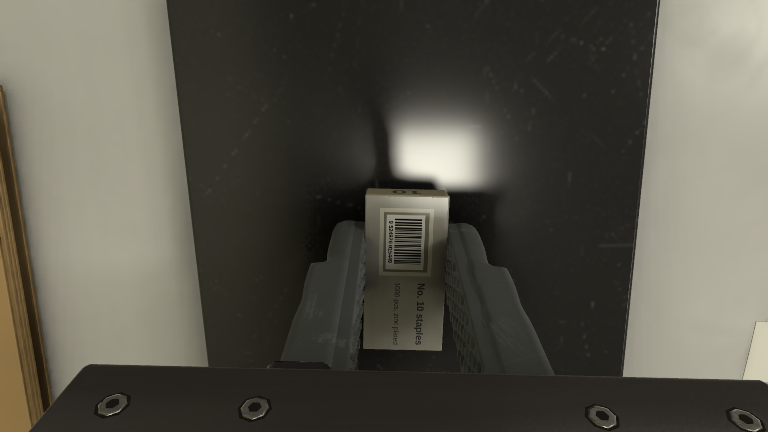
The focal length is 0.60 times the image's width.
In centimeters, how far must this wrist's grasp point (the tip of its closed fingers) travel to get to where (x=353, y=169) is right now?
3.5

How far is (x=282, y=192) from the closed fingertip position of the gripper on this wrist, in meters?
0.05

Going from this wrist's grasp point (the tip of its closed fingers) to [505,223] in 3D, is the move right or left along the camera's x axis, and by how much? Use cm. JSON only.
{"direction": "right", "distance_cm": 3.9}

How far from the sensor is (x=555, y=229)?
17.6cm

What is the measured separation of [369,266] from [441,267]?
0.02 meters

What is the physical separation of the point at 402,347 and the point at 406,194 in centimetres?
5.3

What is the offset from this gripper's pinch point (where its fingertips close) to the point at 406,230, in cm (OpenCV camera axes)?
(0.0, -0.6, -1.2)

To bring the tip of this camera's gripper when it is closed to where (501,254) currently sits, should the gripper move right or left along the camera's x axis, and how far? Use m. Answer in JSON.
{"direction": "right", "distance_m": 0.038}

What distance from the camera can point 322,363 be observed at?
0.09 meters

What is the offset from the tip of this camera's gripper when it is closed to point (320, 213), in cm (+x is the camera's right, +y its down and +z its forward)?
(-3.1, -1.2, 1.2)

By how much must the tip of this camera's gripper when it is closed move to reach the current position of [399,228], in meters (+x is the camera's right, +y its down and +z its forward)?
(-0.002, -0.007, -0.012)

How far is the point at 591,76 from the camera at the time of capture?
0.16 metres

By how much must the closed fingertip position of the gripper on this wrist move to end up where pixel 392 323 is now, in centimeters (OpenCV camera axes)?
(-0.4, 2.6, -0.5)

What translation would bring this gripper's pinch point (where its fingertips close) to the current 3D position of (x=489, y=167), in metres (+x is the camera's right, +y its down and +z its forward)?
(0.032, -0.029, 0.008)

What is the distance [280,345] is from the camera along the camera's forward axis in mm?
187

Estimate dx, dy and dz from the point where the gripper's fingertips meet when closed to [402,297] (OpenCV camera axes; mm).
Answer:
(-1, 16, -7)

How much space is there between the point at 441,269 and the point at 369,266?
0.94 inches

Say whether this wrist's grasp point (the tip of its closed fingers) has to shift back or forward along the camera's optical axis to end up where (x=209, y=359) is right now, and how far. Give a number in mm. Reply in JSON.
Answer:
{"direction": "forward", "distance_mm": 25}

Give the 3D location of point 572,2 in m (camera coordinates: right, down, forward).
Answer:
(0.064, -0.073, 0.159)

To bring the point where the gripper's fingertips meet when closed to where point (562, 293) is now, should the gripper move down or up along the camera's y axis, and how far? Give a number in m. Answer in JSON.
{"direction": "down", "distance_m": 0.019}
